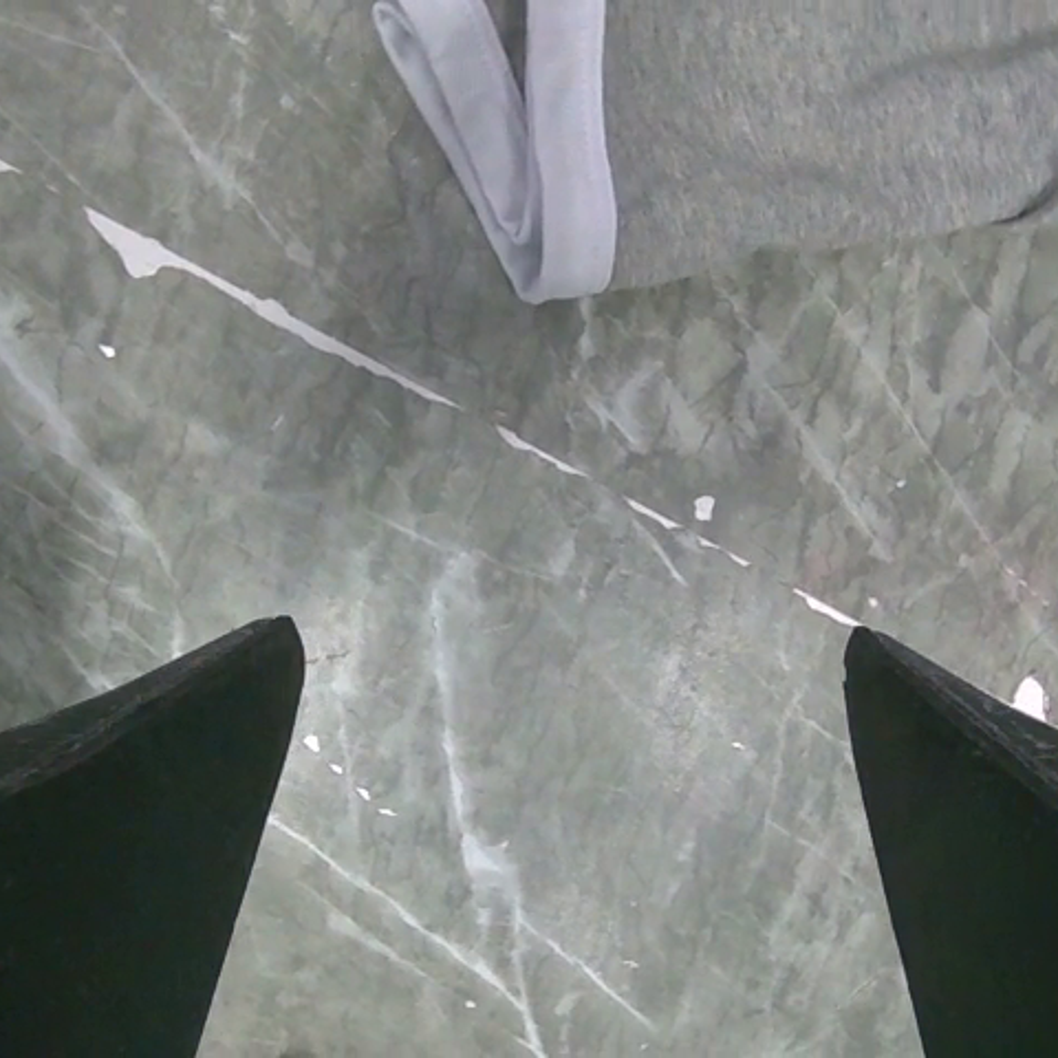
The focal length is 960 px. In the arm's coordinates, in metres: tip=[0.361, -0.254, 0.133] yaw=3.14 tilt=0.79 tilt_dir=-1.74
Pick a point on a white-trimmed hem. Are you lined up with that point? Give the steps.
White-trimmed hem: pixel (523, 144)
Spot straight below the gripper: (516, 551)
Gap right in the picture ≈ 0.001 m
Gap up in the picture ≈ 0.107 m
Picture right, in the arm's axes = (cos(yaw), sin(yaw)) = (cos(3.14), sin(3.14)) = (-1.000, 0.002)
Picture up, in the arm's axes = (-sin(yaw), cos(yaw)) = (-0.002, -1.000)
Move = gap right × picture right + gap up × picture up = 0.001 × (-1.000, 0.002) + 0.107 × (-0.002, -1.000) = (-0.001, -0.107) m
New position = tip + move = (0.361, -0.254) + (-0.001, -0.107) = (0.360, -0.361) m
Length of the move = √((-0.001)² + (-0.107)²) = 0.107 m
Lined up (within 0.02 m)? 0.107 ≥ 0.02, so no
